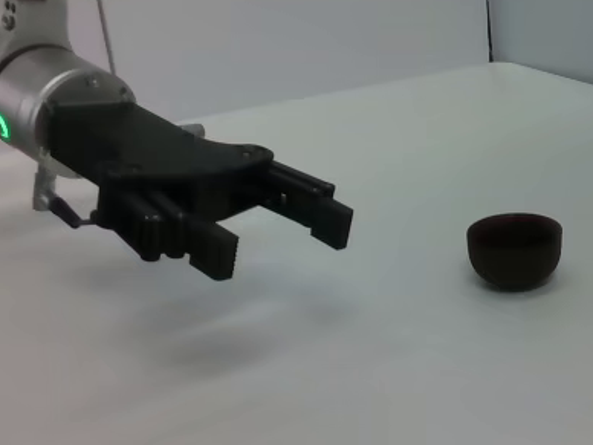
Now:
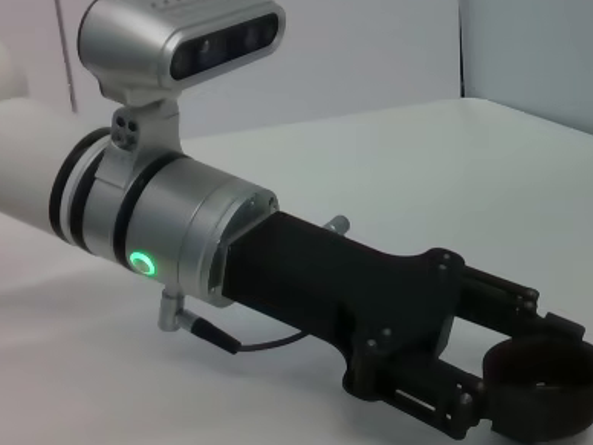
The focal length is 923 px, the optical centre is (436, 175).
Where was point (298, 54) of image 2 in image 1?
[326, 26]
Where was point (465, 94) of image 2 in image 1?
[493, 58]
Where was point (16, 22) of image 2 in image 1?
hidden
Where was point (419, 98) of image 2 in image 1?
[446, 65]
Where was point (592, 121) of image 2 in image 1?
out of view
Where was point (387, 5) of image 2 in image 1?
out of view
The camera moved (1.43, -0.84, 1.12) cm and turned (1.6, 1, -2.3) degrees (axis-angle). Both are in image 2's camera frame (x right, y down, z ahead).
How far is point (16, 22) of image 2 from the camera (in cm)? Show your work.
Same point in image 1: hidden, so can't triangulate
Depth ≈ 76.7 cm
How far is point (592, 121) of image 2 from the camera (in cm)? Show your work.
Same point in image 1: out of view, so can't triangulate
Depth ≈ 84.3 cm
